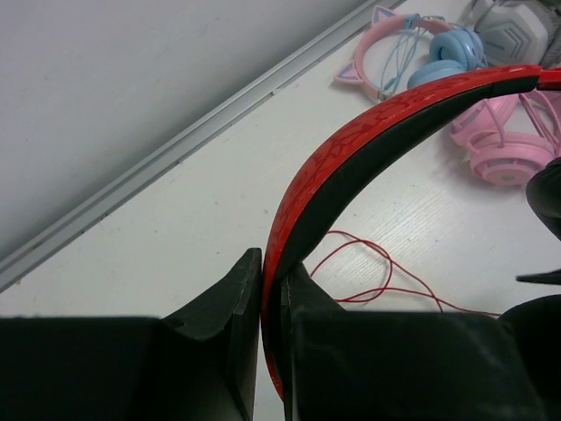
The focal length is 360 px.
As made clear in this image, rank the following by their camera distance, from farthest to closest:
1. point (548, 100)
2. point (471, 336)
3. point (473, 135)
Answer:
1. point (548, 100)
2. point (473, 135)
3. point (471, 336)

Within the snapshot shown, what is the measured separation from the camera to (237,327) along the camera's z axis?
81 millimetres

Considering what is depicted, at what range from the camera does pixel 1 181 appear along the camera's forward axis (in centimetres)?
50.0

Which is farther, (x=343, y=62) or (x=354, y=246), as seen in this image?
(x=343, y=62)

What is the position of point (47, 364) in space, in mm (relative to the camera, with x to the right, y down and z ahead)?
(-21, 14, 32)

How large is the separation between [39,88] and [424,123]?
1.619ft

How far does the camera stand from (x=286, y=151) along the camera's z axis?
0.595 m

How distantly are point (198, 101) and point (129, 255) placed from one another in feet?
0.953

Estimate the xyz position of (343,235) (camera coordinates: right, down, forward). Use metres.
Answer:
(0.098, 0.039, 0.547)

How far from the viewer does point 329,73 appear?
0.635 meters

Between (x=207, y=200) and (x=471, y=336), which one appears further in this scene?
(x=207, y=200)

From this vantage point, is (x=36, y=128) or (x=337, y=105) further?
(x=337, y=105)

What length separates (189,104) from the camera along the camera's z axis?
2.049 feet

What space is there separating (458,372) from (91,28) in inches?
20.31

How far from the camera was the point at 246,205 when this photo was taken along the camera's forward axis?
0.572 meters

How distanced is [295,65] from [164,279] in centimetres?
44.3

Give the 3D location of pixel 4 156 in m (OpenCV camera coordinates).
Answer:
(-0.370, -0.072, 0.477)

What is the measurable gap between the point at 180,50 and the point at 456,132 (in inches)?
17.05

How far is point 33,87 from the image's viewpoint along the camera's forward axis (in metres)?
0.434

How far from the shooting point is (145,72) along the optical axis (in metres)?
0.518

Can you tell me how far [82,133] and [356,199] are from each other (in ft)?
1.401

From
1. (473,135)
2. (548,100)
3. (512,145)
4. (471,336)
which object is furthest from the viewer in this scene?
(548,100)

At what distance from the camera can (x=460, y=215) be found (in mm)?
543
